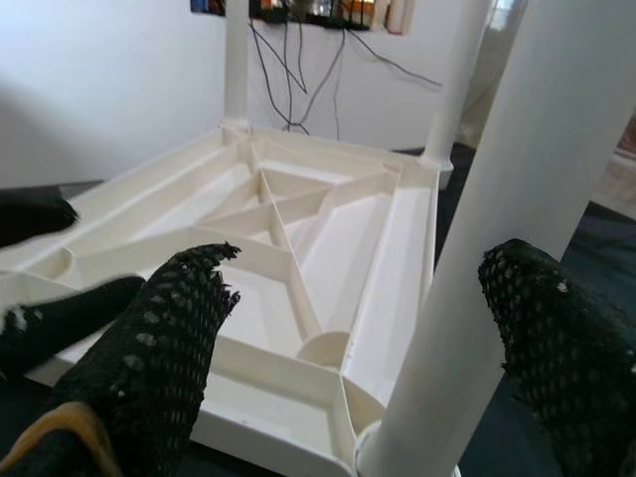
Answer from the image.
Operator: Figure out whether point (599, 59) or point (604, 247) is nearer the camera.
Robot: Point (599, 59).
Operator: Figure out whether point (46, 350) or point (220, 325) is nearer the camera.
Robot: Point (220, 325).
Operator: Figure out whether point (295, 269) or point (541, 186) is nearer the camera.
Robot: Point (541, 186).
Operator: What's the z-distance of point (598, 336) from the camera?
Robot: 6.3 cm.
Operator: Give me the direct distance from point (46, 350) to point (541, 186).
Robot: 17.6 cm.
